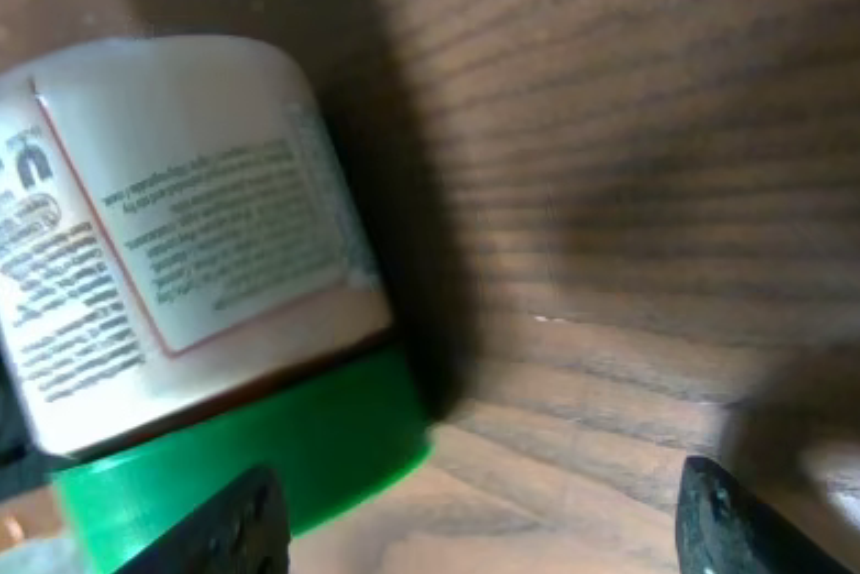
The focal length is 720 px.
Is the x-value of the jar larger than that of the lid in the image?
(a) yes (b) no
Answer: b
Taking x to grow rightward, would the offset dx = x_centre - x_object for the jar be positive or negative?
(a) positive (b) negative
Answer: a
